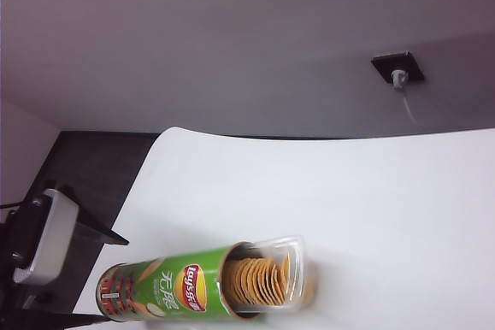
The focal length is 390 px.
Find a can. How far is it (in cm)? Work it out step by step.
Pixel: (179, 287)
Opposite edges: (168, 257), (177, 319)
Size in the image = √((177 - 168)² + (319 - 257)²) = 63 px
Real size ≈ 6.1 cm
Depth = focal length × real size / size in the image = 390 × 6.1 / 63 = 37.8 cm
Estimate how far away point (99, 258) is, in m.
0.62
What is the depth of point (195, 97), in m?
1.40
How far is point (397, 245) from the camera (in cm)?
31.4
